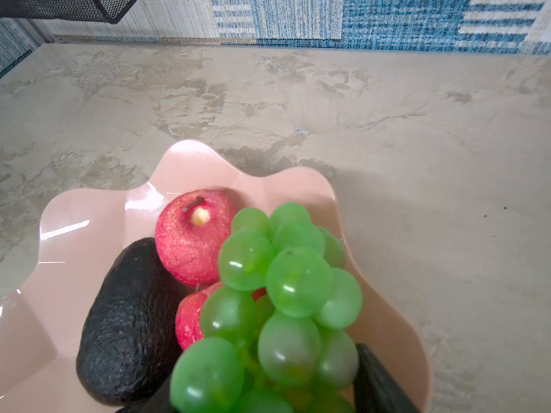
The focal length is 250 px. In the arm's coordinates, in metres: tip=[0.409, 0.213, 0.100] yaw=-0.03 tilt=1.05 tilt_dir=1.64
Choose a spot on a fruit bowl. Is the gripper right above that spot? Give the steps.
Fruit bowl: at (8, 394)
Where the gripper would land: (298, 374)
Gap right in the picture ≈ -0.168 m
Gap up in the picture ≈ -0.009 m
Picture right, in the arm's axes = (cos(yaw), sin(yaw)) = (cos(-0.03), sin(-0.03)) = (1.000, -0.030)
Picture up, in the arm's axes = (-sin(yaw), cos(yaw)) = (0.030, 1.000)
Move = gap right × picture right + gap up × picture up = -0.168 × (1.000, -0.030) + (-0.009) × (0.030, 1.000) = (-0.168, -0.004) m
Goal = tip + move = (0.409, 0.213) + (-0.168, -0.004) = (0.241, 0.209) m
Distance to move = √((-0.168)² + (-0.004)²) = 0.168 m
Lined up (within 0.02 m)? 0.168 ≥ 0.02, so no
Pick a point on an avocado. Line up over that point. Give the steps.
Avocado: at (129, 349)
Where the gripper would land: (298, 374)
Gap right in the picture ≈ -0.084 m
Gap up in the picture ≈ 0.009 m
Picture right, in the arm's axes = (cos(yaw), sin(yaw)) = (cos(-0.03), sin(-0.03)) = (1.000, -0.030)
Picture up, in the arm's axes = (-sin(yaw), cos(yaw)) = (0.030, 1.000)
Move = gap right × picture right + gap up × picture up = -0.084 × (1.000, -0.030) + 0.009 × (0.030, 1.000) = (-0.084, 0.012) m
Goal = tip + move = (0.409, 0.213) + (-0.084, 0.012) = (0.325, 0.225) m
Distance to move = √((-0.084)² + 0.012²) = 0.085 m
Already lined up (within 0.02 m)? 0.085 ≥ 0.02, so no
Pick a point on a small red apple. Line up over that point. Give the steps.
Small red apple: at (196, 218)
Where the gripper would land: (298, 374)
Gap right in the picture ≈ -0.049 m
Gap up in the picture ≈ 0.072 m
Picture right, in the arm's axes = (cos(yaw), sin(yaw)) = (cos(-0.03), sin(-0.03)) = (1.000, -0.030)
Picture up, in the arm's axes = (-sin(yaw), cos(yaw)) = (0.030, 1.000)
Move = gap right × picture right + gap up × picture up = -0.049 × (1.000, -0.030) + 0.072 × (0.030, 1.000) = (-0.047, 0.073) m
Goal = tip + move = (0.409, 0.213) + (-0.047, 0.073) = (0.362, 0.286) m
Distance to move = √((-0.047)² + 0.073²) = 0.087 m
Already lined up (within 0.02 m)? 0.087 ≥ 0.02, so no
